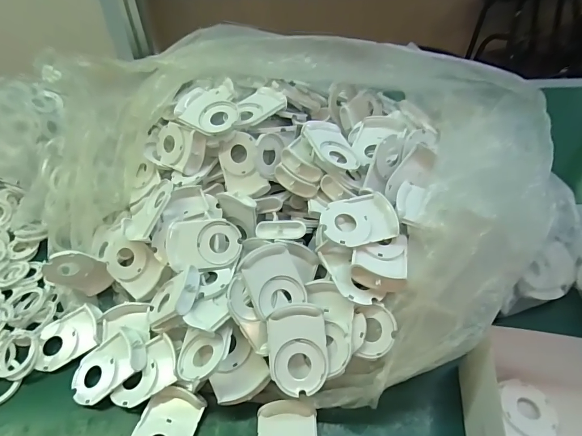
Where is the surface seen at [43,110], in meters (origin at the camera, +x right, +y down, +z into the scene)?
(-0.433, -0.189, 0.626)

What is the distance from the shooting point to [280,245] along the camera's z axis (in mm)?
383

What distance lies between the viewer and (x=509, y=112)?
0.469m

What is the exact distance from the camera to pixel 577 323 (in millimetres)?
469

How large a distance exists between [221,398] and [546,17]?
2049 millimetres

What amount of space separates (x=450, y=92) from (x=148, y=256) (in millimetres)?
466

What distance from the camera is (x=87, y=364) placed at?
15.80 inches

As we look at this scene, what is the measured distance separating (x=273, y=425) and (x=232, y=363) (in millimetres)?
72

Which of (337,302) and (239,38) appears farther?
(239,38)

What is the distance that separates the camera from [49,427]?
36.9 cm

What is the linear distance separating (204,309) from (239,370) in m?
0.073

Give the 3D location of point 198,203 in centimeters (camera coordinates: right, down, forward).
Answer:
(-11.7, -1.8, 45.2)

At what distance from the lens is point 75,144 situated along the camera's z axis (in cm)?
47.3

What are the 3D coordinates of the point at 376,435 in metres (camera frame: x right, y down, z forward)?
(0.085, 0.218, 0.362)

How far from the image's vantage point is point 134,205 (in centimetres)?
49.9

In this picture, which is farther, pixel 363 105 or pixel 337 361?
pixel 363 105

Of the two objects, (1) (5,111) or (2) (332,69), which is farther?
(1) (5,111)

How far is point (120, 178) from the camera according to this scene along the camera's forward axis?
51.9 centimetres

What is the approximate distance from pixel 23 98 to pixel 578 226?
86.9 centimetres

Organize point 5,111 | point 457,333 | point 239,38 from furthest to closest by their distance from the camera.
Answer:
point 5,111 → point 239,38 → point 457,333

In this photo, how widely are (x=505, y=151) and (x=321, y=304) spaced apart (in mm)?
284

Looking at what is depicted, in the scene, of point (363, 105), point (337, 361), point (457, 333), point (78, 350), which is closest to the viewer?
point (457, 333)

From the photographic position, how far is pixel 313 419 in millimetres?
360
